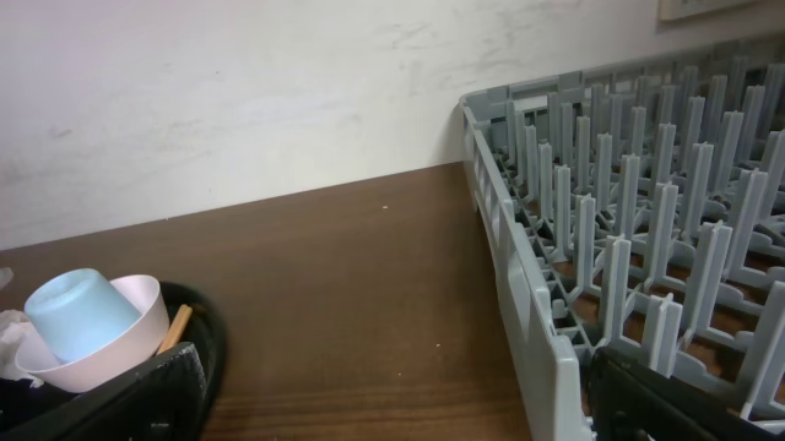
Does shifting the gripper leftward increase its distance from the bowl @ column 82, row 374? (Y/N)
N
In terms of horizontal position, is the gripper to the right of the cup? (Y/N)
Y
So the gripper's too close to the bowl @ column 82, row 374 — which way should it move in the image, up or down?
up
